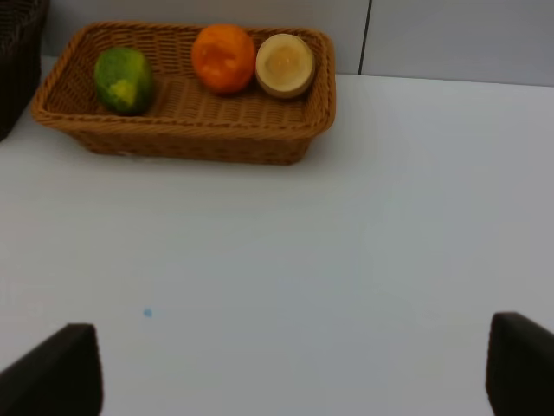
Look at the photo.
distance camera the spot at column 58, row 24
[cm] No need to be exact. Its depth is about 65 cm.
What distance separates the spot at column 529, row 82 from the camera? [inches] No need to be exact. Approximately 25 in.
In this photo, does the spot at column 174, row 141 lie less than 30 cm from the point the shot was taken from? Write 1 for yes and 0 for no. 0
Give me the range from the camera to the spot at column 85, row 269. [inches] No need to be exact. The depth is 18 in.
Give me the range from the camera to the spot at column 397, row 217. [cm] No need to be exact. Roughly 49 cm from the viewpoint.
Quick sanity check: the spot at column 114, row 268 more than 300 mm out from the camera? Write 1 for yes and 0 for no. 1
